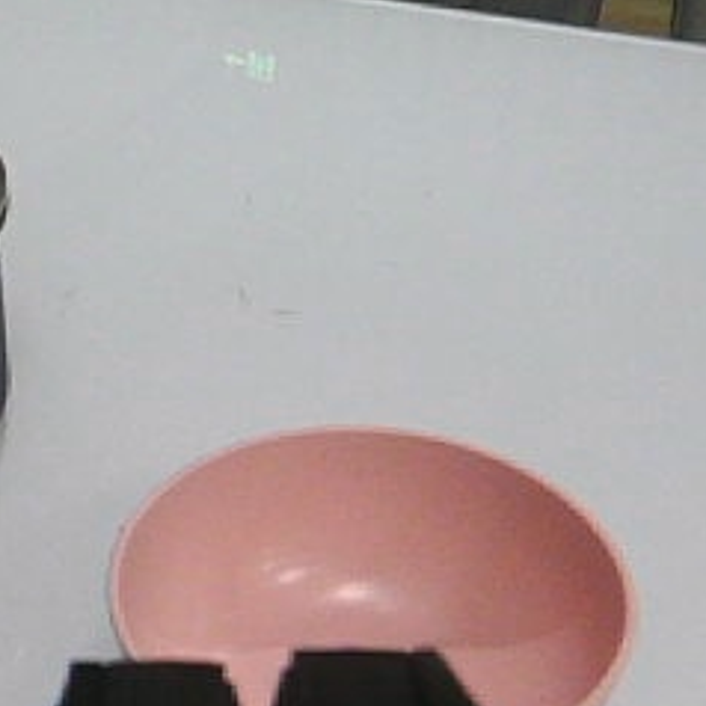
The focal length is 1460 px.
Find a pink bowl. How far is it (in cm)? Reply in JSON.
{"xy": [295, 541], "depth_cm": 43.9}
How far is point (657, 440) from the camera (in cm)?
52.9
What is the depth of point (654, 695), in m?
0.420
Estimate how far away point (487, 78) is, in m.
0.824
